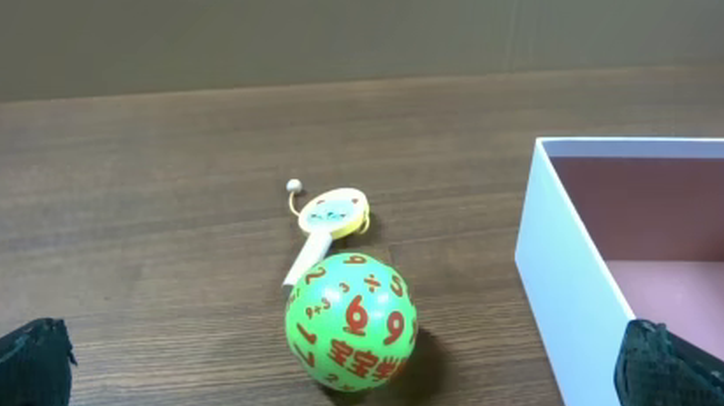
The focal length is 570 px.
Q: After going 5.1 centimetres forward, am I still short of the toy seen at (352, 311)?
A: Yes.
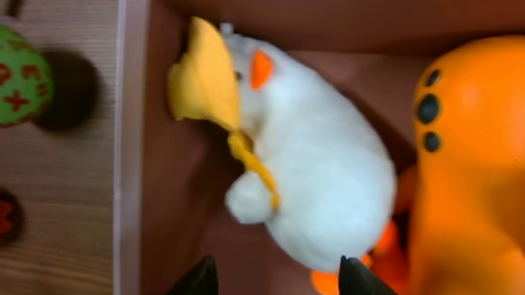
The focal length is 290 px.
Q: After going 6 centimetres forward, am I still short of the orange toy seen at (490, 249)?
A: No.
